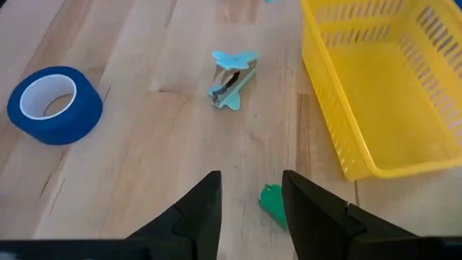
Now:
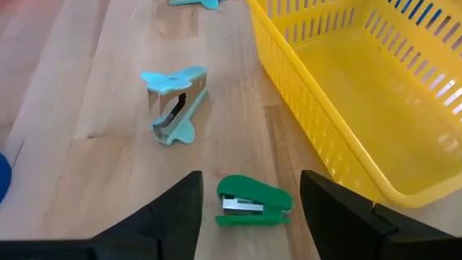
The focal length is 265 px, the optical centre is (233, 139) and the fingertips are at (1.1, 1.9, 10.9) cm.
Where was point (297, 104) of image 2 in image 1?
[323, 97]
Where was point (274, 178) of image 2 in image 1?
[294, 149]
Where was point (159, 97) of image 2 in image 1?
[223, 72]
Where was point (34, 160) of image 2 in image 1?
[118, 100]
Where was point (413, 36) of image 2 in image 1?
[432, 60]
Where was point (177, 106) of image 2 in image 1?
[231, 80]
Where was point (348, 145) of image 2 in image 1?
[352, 133]
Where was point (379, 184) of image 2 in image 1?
[366, 161]
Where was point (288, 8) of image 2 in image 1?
[335, 17]
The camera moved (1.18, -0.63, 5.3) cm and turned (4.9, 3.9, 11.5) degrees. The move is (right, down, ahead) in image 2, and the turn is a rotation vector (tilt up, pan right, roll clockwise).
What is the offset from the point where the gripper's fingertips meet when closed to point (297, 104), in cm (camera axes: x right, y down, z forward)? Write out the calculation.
Same point in image 1: (323, 97)
Lens distortion: small
Corrected for the turn = (323, 97) rotated by (-4.9, -3.9, -11.5) degrees = (295, 106)
Parallax in x = 295 - 297 = -2 px, too small to triangulate
Estimated depth ≈ 15.9 cm
Right of the camera = (x - centre x) · depth / focal length = (297 - 233) · 15.9 / 265 = 3.8 cm
Down from the camera = (y - centre y) · depth / focal length = (104 - 139) · 15.9 / 265 = -2.1 cm
Offset = (right, down, depth) - fingertips = (3.8, -2.1, 15.9) - (1.1, 1.9, 10.9) = (2.7, -4.0, 5.0) cm
If I closed now, would that point be between the fingertips? no
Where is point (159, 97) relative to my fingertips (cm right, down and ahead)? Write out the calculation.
Same point in image 1: (223, 72)
Lens distortion: small
Corrected for the turn = (223, 72) rotated by (-4.9, -3.9, -11.5) degrees = (195, 100)
Parallax in x = 195 - 159 = 36 px
Pixels from centre = 195 - 233 = -38 px
Depth = (focal length · move right - pixels from centre · move ahead) / parallax = (265 · 1.18 - (-38) · 5.3) / 36 = (312.7 - (-201.4)) / 36 = 514.1 / 36 = 14.3 cm
Right of the camera = (x - centre x) · depth / focal length = (159 - 233) · 14.3 / 265 = -4.0 cm
Down from the camera = (y - centre y) · depth / focal length = (97 - 139) · 14.3 / 265 = -2.3 cm
Offset = (right, down, depth) - fingertips = (-4.0, -2.3, 14.3) - (1.1, 1.9, 10.9) = (-5.1, -4.2, 3.4) cm
If I closed now, would that point be between the fingertips? no
